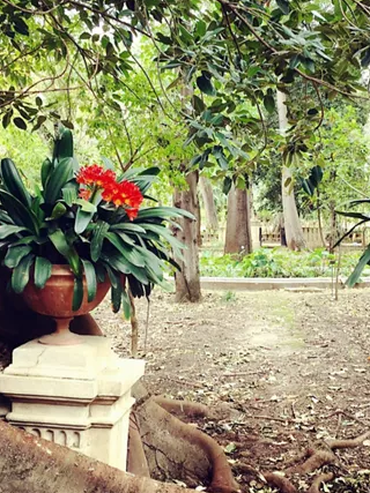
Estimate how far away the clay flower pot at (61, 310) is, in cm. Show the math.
Opposite edges: (22, 293), (107, 293)
Real span ≈ 28.5 cm
Span in the image = 107 - 22 = 85 px
Focal length ≈ 580 px
Depth = focal length × real span / span in the image = 580 × 28.5 / 85 = 194.5 cm
